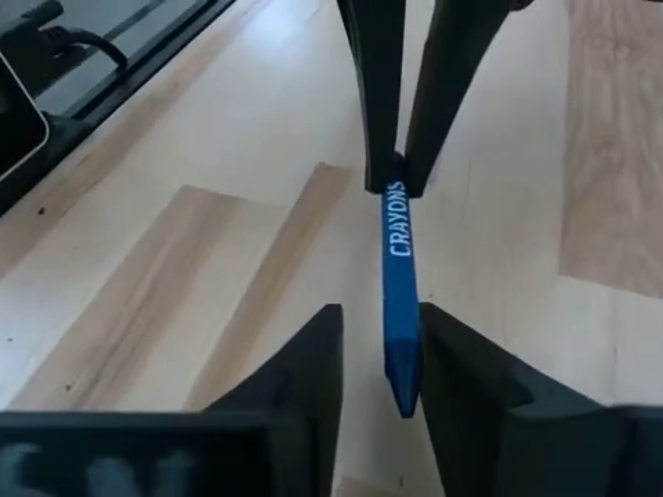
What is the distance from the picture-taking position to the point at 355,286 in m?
0.135

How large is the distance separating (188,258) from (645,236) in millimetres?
147

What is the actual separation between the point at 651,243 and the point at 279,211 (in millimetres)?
121

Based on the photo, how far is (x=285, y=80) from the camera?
0.687 feet

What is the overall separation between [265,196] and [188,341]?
0.059 meters

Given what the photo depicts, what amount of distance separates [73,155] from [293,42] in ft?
0.399

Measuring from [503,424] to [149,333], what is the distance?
99mm

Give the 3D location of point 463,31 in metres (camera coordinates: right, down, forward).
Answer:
(0.033, -0.055, 0.113)

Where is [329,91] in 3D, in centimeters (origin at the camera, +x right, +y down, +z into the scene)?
(-0.1, -7.1, 20.2)

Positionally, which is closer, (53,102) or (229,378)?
(229,378)

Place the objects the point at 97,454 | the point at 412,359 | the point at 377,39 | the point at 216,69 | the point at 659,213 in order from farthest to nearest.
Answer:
the point at 216,69, the point at 659,213, the point at 377,39, the point at 412,359, the point at 97,454

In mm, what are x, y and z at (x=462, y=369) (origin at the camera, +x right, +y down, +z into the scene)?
(22, 21, 76)

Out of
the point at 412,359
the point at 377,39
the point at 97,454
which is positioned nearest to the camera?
the point at 97,454

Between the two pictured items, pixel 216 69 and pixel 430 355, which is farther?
pixel 216 69

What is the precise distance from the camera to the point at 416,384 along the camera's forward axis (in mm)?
85

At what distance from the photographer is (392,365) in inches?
3.44

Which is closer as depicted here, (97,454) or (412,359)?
(97,454)

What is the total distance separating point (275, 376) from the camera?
0.069 metres

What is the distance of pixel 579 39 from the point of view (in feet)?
0.737

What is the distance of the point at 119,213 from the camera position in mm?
158

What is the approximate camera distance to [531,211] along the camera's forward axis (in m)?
0.151

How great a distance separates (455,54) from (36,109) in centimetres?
14.3

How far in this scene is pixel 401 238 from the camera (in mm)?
111
